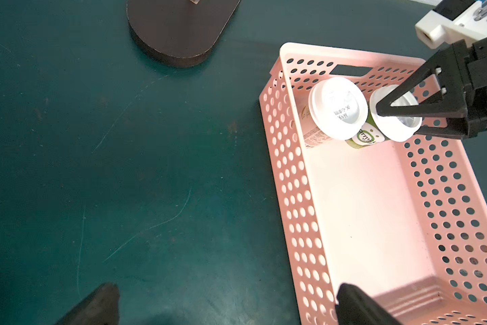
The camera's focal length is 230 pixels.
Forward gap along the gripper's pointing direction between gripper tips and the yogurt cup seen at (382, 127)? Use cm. approximately 21.3 centimetres
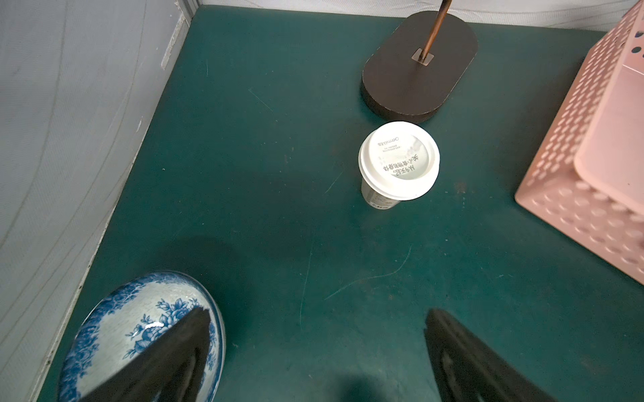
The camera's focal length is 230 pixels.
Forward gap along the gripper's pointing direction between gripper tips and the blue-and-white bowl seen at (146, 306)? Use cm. approximately 7.9 centimetres
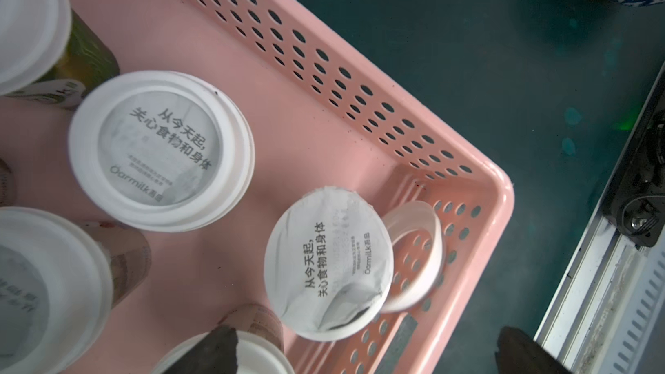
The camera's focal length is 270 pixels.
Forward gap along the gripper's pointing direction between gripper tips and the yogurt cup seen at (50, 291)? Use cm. approximately 1.8 centimetres
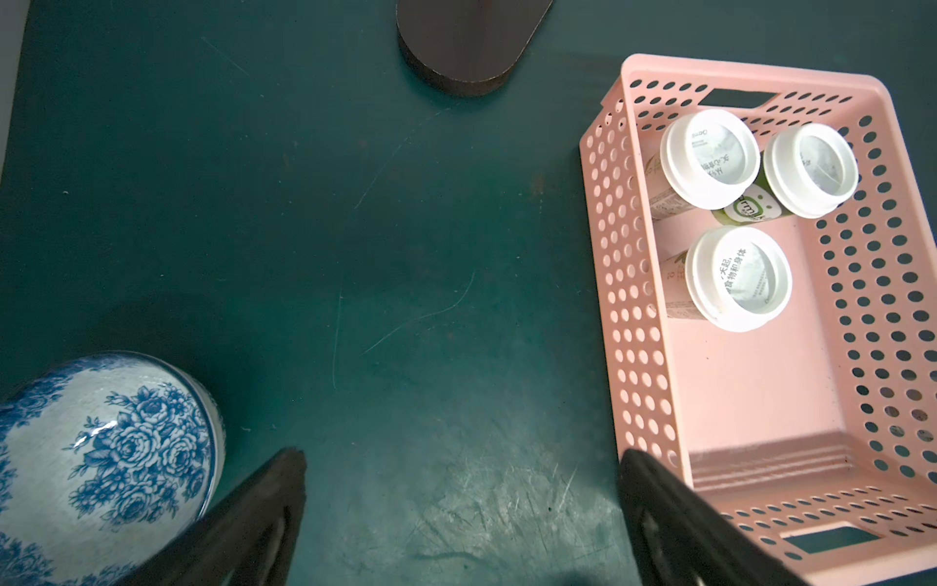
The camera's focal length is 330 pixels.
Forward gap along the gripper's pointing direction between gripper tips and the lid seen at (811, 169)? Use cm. approximately 20.4 centimetres
